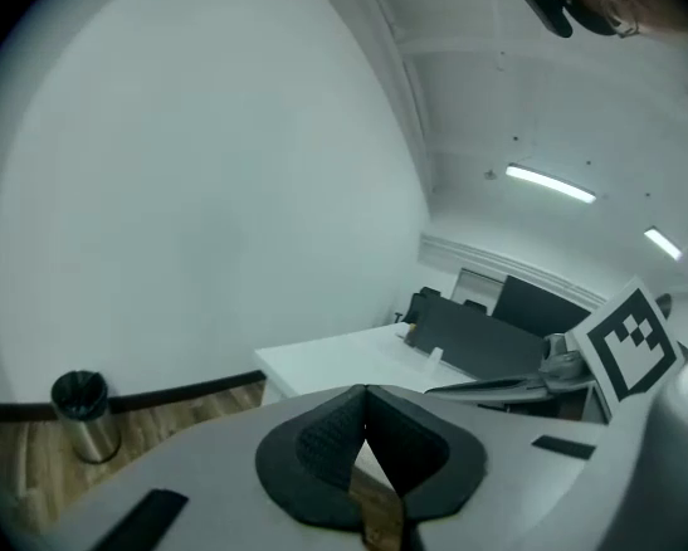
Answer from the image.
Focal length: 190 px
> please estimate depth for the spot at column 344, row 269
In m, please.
1.70
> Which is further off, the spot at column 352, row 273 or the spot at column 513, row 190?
spot at column 513, row 190
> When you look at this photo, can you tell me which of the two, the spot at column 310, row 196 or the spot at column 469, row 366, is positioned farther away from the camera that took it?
spot at column 310, row 196
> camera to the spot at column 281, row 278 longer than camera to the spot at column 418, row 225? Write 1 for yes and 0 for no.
0
